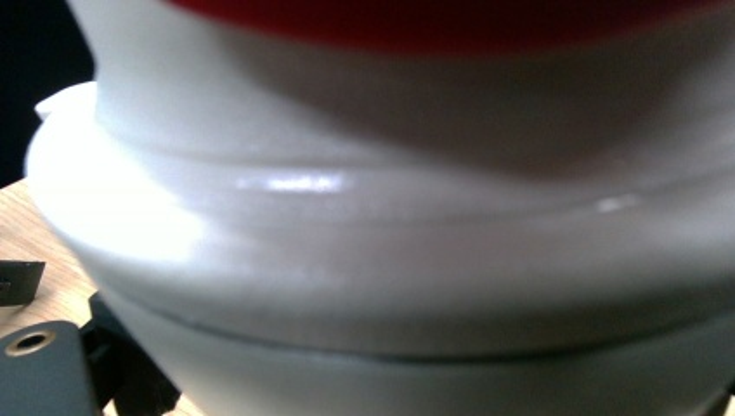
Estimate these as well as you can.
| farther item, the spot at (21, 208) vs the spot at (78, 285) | The spot at (21, 208). |
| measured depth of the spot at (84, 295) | 22.0 cm. |
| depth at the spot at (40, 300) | 22.0 cm. |
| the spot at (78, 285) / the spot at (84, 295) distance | 1.2 cm. |
